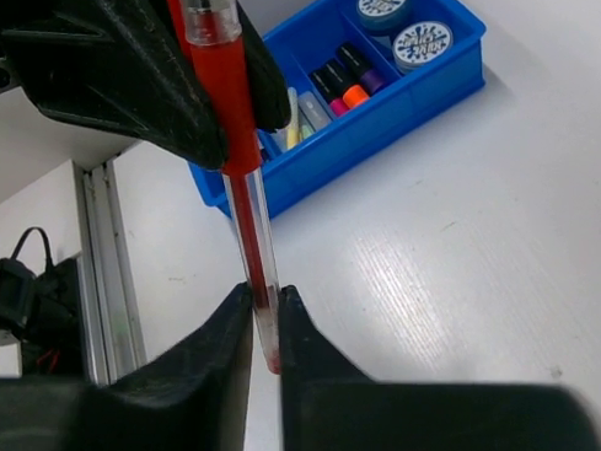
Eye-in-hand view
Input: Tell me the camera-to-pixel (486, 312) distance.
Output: 45.4 cm
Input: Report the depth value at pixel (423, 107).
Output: 55.0 cm
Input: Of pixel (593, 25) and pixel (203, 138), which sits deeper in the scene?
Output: pixel (593, 25)
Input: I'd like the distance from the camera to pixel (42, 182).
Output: 78.9 cm
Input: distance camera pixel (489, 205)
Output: 50.0 cm
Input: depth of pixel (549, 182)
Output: 48.8 cm
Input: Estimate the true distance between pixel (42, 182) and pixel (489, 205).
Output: 69.1 cm
